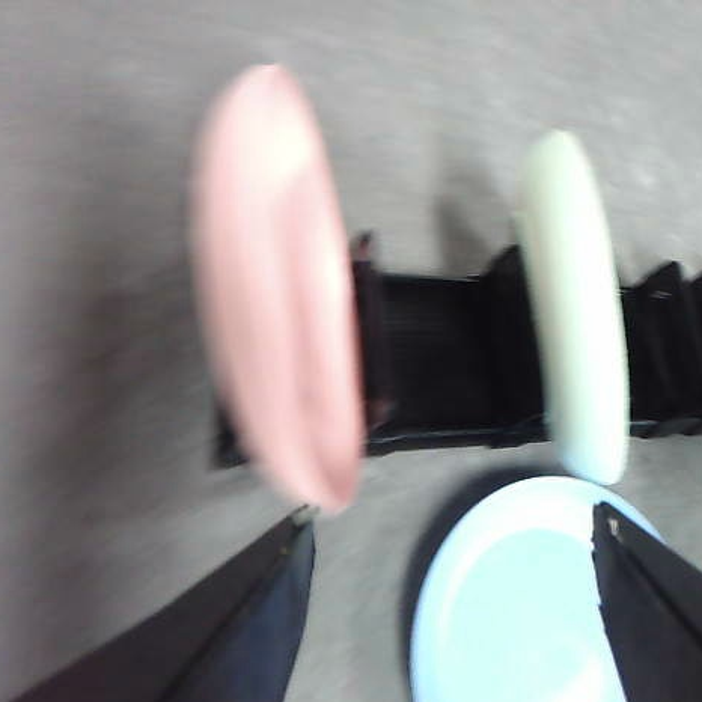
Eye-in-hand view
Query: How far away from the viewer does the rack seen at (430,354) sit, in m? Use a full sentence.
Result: Measured from the camera, the rack seen at (430,354) is 0.444 meters away.
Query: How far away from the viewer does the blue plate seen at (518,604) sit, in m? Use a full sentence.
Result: Measured from the camera, the blue plate seen at (518,604) is 0.418 meters away.
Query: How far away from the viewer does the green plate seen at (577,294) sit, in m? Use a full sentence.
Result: Measured from the camera, the green plate seen at (577,294) is 0.310 meters away.
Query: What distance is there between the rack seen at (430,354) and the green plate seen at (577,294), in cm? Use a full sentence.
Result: The vector from the rack seen at (430,354) to the green plate seen at (577,294) has a length of 15.4 centimeters.
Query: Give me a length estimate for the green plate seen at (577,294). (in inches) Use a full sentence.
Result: The longest side of the green plate seen at (577,294) is approximately 7.2 inches.
